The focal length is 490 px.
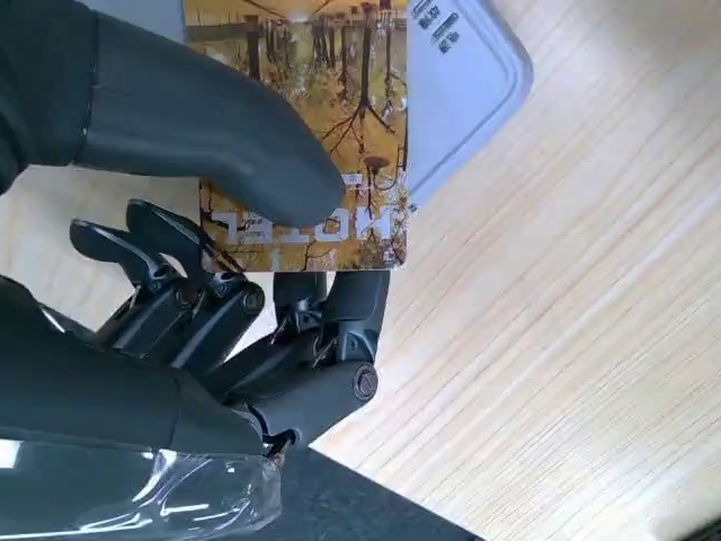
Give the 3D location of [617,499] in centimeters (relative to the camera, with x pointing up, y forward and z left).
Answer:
(-12.5, 27.0, -13.9)

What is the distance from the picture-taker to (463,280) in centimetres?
19.6

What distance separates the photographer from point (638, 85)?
173 mm

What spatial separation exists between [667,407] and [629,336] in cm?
5.4

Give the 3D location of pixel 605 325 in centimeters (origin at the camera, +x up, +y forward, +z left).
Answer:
(-2.4, 21.7, -10.6)

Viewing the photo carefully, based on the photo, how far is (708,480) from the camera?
0.27 meters

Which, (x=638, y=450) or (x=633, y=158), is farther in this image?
(x=638, y=450)

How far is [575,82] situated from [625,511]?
0.23 meters

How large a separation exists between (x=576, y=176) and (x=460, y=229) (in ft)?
0.15

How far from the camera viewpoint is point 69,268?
17.3 cm

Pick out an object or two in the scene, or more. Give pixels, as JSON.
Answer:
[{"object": "yellow tree-print card", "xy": [330, 142]}]

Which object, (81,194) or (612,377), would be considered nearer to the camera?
(81,194)

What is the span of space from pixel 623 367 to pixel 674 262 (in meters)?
0.05

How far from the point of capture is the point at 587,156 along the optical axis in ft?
0.59

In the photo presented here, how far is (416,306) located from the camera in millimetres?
198

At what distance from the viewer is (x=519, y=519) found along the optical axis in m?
0.27

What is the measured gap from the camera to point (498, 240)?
0.19 m

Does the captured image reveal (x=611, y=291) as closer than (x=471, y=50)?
No
